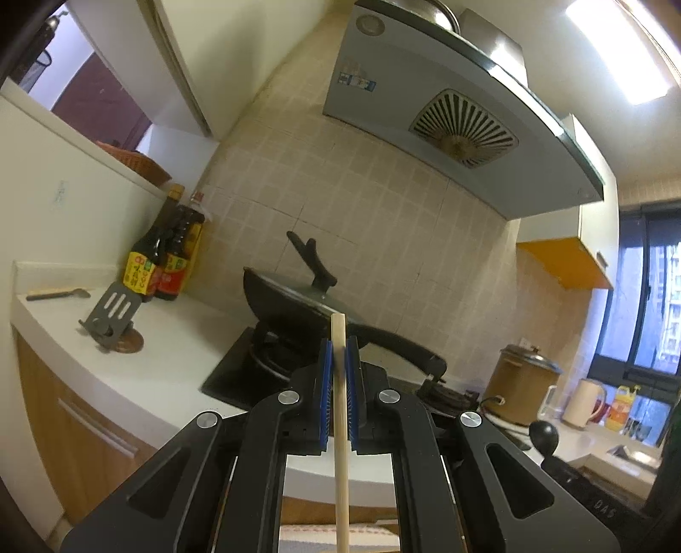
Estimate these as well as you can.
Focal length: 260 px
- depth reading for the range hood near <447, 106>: 59.0 centimetres
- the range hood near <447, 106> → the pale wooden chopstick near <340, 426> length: 81.5 centimetres
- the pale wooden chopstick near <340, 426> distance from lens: 11.2 centimetres
